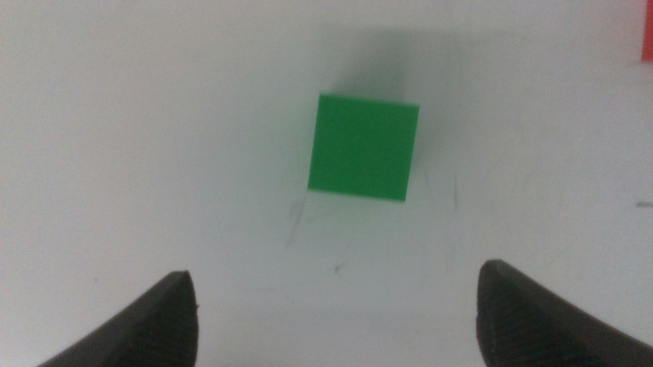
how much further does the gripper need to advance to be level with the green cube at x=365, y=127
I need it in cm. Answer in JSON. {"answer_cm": 12}
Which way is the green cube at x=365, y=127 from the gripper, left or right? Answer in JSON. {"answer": "right"}
